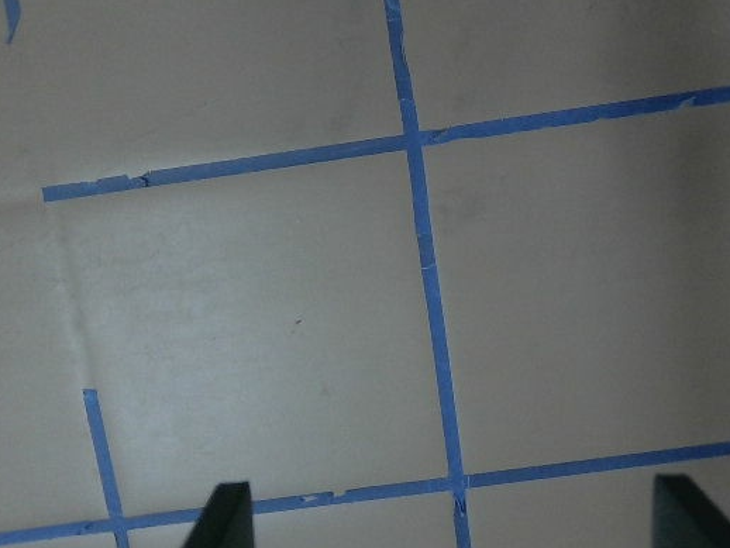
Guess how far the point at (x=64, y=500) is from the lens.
It's roughly 48.9 cm from the lens.
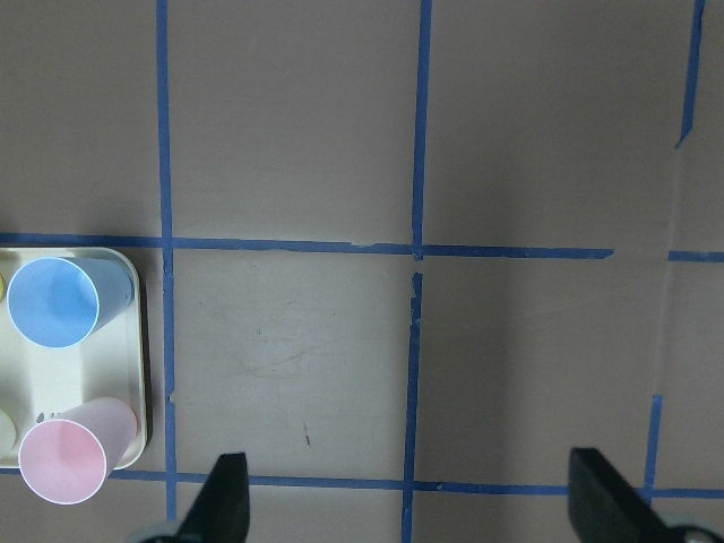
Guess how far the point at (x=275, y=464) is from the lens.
It's roughly 53.2 cm from the lens.
